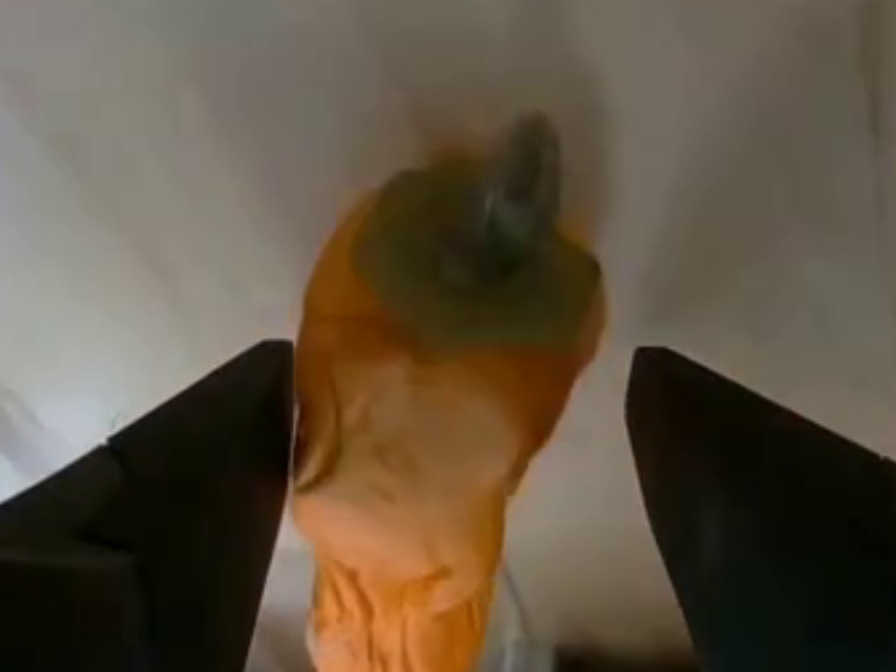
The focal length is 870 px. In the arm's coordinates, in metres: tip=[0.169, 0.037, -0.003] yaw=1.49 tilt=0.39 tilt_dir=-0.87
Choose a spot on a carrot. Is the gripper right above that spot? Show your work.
Carrot: at (428, 390)
Where the gripper would land: (465, 384)
Error right in the image ≈ -0.001 m
Error up in the image ≈ 0.014 m
Image right, in the arm's axes = (cos(yaw), sin(yaw)) = (cos(1.49), sin(1.49)) = (0.081, 0.997)
Image up, in the arm's axes = (-sin(yaw), cos(yaw)) = (-0.997, 0.081)
Move = error right × image right + error up × image up = -0.001 × (0.081, 0.997) + 0.014 × (-0.997, 0.081) = (-0.014, 0.000) m
Goal = tip + move = (0.169, 0.037) + (-0.014, 0.000) = (0.155, 0.037) m
Length of the move = √((-0.014)² + 0.000²) = 0.014 m
Lined up (within 0.02 m)? 0.014 < 0.02, so yes
